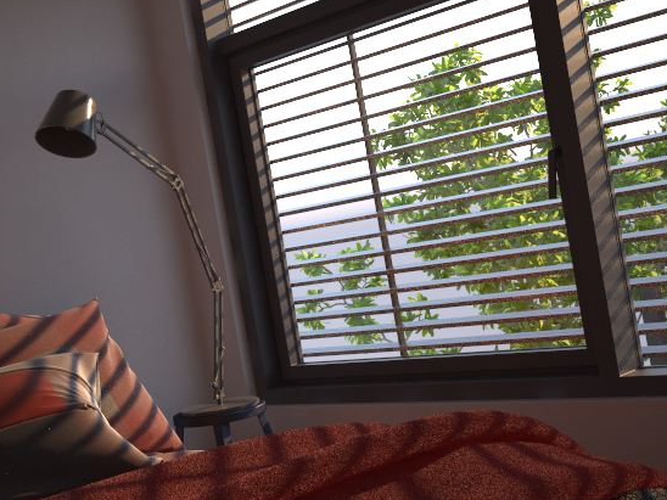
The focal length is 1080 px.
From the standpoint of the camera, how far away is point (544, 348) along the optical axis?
352 cm

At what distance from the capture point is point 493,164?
356 cm

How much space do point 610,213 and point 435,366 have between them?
2.73 feet

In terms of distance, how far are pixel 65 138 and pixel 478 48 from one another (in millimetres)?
1365

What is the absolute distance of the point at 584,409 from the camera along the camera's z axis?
3.25 metres

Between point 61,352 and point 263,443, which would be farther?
point 61,352

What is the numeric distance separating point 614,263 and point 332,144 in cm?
118

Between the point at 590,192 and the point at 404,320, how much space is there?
3.01ft

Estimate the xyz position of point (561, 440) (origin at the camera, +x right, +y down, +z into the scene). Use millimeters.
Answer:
(497, 419, 2404)

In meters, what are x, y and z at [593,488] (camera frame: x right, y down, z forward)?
(0.48, 0.45, 2.06)

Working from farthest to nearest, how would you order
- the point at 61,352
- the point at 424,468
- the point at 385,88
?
1. the point at 385,88
2. the point at 61,352
3. the point at 424,468

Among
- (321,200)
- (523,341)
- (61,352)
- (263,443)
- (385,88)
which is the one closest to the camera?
(263,443)

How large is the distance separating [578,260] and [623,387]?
0.40 metres

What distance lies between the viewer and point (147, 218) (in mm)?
4174

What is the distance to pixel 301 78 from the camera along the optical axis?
160 inches

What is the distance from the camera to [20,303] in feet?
12.1

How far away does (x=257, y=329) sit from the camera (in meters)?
4.20

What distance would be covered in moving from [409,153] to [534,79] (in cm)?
54

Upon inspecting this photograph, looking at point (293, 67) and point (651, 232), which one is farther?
point (293, 67)

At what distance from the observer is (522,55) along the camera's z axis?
11.3 feet

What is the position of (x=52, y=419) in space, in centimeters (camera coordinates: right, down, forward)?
(-67, 41, 253)

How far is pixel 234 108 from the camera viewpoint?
167 inches

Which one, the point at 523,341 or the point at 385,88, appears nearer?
the point at 523,341
